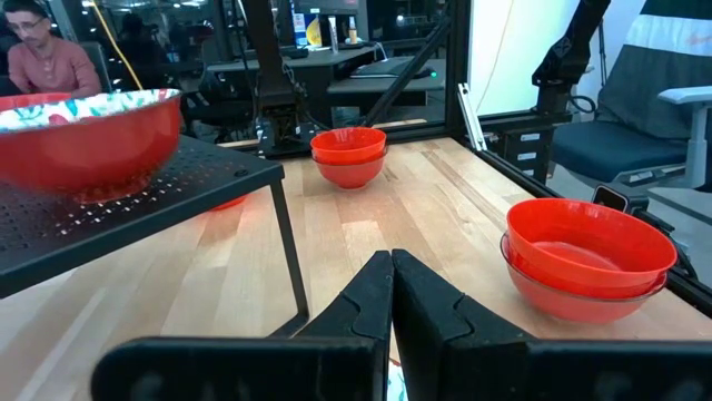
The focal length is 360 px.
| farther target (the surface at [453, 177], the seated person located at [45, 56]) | the seated person located at [45, 56] |
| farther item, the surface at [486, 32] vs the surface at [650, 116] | the surface at [486, 32] |
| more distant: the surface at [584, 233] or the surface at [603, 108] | the surface at [603, 108] |
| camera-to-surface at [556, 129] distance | 85 centimetres |
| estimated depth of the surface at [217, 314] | 34 centimetres |
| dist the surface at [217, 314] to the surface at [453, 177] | 41 centimetres |
